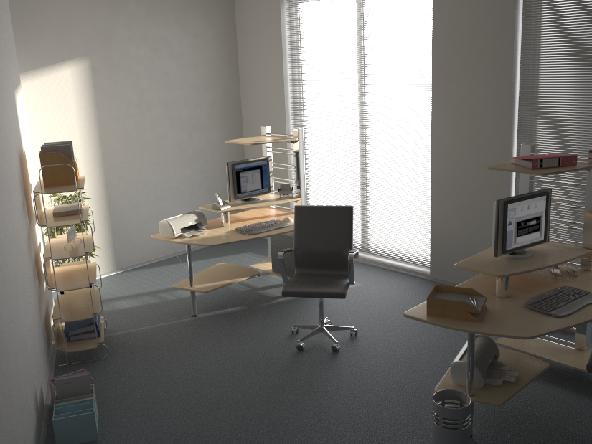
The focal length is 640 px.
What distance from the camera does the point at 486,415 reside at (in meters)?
4.02

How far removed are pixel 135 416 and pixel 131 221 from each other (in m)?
3.29

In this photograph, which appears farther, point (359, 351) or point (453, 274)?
point (453, 274)

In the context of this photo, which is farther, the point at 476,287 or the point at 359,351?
the point at 359,351

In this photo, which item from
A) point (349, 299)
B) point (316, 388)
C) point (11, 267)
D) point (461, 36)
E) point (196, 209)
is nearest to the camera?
point (11, 267)

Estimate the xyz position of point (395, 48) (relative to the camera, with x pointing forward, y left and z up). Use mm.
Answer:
(6205, -971, 1690)

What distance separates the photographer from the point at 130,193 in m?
7.04

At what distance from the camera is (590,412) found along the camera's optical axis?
13.1 ft

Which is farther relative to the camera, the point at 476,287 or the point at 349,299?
the point at 349,299

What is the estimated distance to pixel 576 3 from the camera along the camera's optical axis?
4.93 metres

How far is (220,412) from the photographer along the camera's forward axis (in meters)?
4.19

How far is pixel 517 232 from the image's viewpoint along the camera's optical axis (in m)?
4.15

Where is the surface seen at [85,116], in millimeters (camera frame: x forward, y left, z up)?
(6542, 2177, 1088)

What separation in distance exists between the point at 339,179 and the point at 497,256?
3.18 m

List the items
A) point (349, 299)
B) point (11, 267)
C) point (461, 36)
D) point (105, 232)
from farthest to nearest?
point (105, 232) > point (349, 299) > point (461, 36) > point (11, 267)

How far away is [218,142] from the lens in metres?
7.79

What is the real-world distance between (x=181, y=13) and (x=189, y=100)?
957 millimetres

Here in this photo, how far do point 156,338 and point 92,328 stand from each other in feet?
1.76

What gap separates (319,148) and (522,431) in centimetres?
413

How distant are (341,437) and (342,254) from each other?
65.8 inches

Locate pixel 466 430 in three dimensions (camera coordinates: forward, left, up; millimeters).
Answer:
(3497, -935, -1140)

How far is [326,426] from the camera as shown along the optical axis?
13.0 feet

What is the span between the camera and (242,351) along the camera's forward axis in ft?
16.5
